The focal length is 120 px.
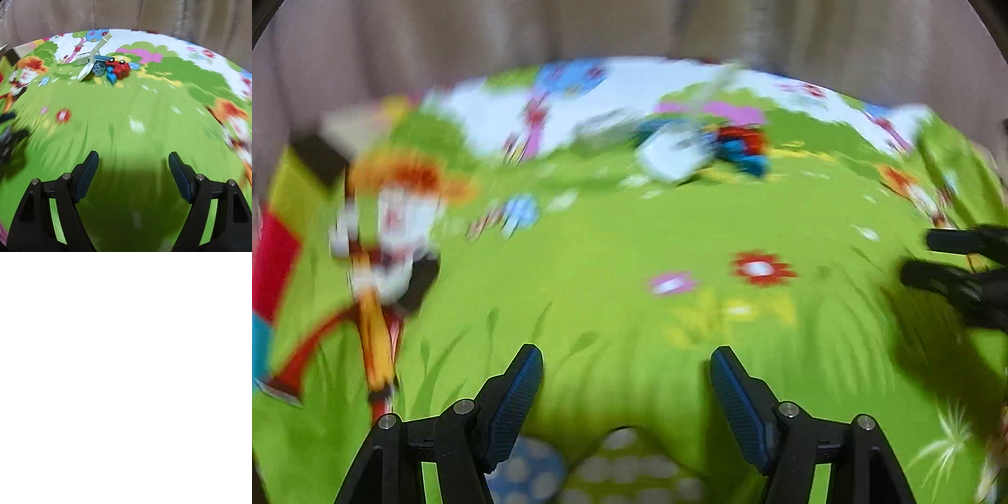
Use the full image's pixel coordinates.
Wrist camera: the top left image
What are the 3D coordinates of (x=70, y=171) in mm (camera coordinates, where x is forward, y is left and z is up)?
(132, 71, -58)

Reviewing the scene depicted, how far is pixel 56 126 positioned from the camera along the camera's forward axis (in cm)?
17.4

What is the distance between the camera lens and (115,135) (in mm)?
161

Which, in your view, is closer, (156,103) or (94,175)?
(94,175)

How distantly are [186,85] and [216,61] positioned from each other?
187 millimetres

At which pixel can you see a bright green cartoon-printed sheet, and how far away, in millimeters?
(132, 108), 190 millimeters

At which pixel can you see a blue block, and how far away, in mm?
(112, 76), 221 mm

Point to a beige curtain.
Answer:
[171, 17]

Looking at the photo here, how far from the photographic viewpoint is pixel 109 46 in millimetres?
324

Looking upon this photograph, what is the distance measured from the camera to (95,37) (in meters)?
0.336

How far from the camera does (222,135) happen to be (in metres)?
0.151

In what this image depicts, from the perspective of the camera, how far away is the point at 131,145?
15.2 cm

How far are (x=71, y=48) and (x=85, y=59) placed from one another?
0.461 feet

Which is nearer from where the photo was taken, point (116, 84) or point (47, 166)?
point (47, 166)

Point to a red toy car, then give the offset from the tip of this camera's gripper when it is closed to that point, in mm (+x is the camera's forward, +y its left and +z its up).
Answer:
(119,68), offset (94, 24, 147)

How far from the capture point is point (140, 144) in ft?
0.500

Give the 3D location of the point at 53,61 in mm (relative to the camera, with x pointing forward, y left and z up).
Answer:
(316, 258, 220)

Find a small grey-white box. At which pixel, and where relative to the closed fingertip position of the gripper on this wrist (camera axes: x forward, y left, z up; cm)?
(83,58), offset (15.3, 13.5, 22.0)

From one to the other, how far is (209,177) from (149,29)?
0.421 m

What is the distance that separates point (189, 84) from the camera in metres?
0.230

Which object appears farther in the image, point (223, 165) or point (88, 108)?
point (88, 108)

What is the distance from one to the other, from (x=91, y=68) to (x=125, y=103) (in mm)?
118
